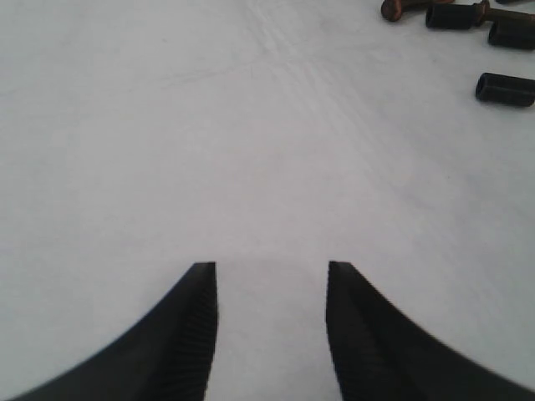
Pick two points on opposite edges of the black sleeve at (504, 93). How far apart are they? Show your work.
Physical size: about 1.8 cm
Endpoints: (503, 104), (507, 76)
Size in the image = sqrt((507 - 503)^2 + (104 - 76)^2) = 28 px
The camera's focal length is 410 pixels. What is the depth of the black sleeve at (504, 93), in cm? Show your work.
Depth = focal length * physical size / size in the image = 410 * 1.8 / 28 = 26.4 cm
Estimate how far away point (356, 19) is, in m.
0.34
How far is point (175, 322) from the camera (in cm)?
8.4
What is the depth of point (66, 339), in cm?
18.4
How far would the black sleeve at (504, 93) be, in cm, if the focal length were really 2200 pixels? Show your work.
Depth = focal length * physical size / size in the image = 2200 * 1.8 / 28 = 141.4 cm
